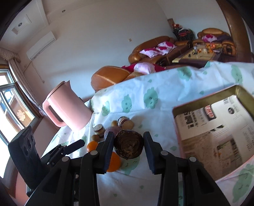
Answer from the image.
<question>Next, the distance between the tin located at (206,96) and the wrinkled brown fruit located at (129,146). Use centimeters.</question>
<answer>17.2 centimeters.</answer>
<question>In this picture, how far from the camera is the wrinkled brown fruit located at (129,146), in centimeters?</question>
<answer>10.3 centimeters.</answer>
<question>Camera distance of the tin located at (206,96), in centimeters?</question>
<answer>14.5 centimeters.</answer>
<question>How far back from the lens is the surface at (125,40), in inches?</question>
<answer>88.4 inches.</answer>
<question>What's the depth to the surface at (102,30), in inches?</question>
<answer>73.5 inches.</answer>
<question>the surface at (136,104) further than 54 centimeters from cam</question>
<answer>No.</answer>
